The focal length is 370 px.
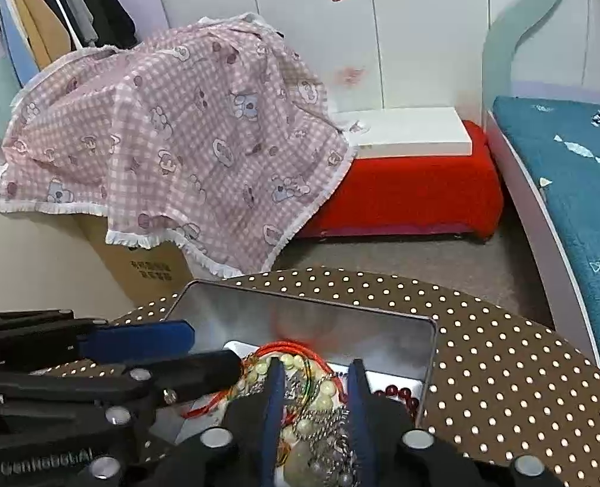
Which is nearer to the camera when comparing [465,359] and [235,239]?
[465,359]

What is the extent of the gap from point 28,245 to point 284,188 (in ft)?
2.480

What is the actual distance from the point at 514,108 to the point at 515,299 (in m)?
0.647

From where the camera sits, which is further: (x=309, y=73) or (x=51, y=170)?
(x=309, y=73)

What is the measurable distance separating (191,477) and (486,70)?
138.5cm

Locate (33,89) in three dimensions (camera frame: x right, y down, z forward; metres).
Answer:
(-0.733, -0.445, 0.754)

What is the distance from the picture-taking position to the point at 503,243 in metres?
1.176

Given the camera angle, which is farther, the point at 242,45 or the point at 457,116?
the point at 457,116

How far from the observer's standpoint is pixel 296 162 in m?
1.086

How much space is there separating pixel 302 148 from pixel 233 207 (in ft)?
0.992

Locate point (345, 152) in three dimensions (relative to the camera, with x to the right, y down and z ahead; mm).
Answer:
(135, -277, 1094)

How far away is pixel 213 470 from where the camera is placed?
0.066m

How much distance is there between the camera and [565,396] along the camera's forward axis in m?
0.167

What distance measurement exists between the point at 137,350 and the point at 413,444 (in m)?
0.135

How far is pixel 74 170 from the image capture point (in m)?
0.764

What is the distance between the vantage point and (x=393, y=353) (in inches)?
7.44

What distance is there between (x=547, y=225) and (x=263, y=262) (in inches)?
29.43

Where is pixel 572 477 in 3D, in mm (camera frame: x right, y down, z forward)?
(151, 125, 129)

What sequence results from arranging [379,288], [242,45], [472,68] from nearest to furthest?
[379,288] → [242,45] → [472,68]

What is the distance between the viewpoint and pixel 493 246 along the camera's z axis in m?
1.180

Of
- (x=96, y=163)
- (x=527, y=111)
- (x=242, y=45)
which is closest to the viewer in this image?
(x=96, y=163)

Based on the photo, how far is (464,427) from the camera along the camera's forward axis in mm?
175

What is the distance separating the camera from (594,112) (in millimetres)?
965
